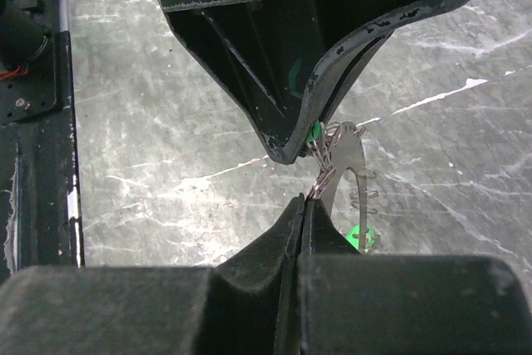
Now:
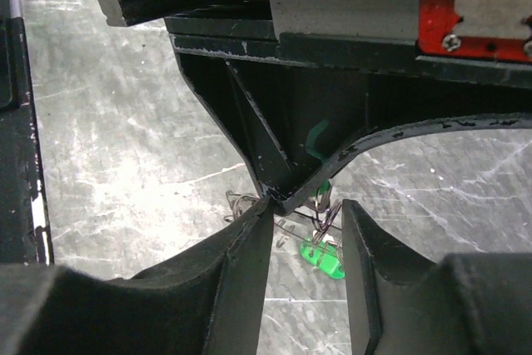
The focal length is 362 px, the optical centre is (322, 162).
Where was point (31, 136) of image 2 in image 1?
[70, 135]
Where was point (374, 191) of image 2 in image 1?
[388, 186]
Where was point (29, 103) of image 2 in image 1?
[70, 106]
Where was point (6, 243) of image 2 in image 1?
[44, 232]
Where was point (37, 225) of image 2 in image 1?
[71, 216]
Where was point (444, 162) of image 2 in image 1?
[463, 156]
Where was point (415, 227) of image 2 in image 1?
[431, 224]
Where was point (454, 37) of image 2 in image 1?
moved
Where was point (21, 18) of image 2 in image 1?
[68, 32]
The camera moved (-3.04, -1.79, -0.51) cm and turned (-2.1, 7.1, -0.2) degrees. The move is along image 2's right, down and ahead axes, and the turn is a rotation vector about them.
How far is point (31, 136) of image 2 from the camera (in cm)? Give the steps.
In image 1: (70, 135)
Lens distortion: small
Without the rotation = (70, 135) rotated by (2.1, -7.1, 0.2) degrees = (-4, 117)
Shift in x = -4 - 31 = -35 px
Pixels from centre = -4 - 322 = -326 px
Depth = (focal length * move right - pixels from centre * move ahead) / shift = (362 * (-3.04) - (-326) * (-0.51)) / (-35) = (-1100.48 - 166.26) / (-35) = -1266.74 / (-35) = 36.2 cm
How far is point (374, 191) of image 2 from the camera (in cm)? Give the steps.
In image 1: (388, 186)
Lens distortion: small
Without the rotation = (388, 186) rotated by (2.1, -7.1, 0.2) degrees = (342, 173)
Shift in x = 342 - 374 = -32 px
Pixels from centre = 342 - 322 = 20 px
Depth = (focal length * move right - pixels from centre * move ahead) / shift = (362 * (-3.04) - 20 * (-0.51)) / (-32) = (-1100.48 - (-10.2)) / (-32) = -1090.28 / (-32) = 34.1 cm
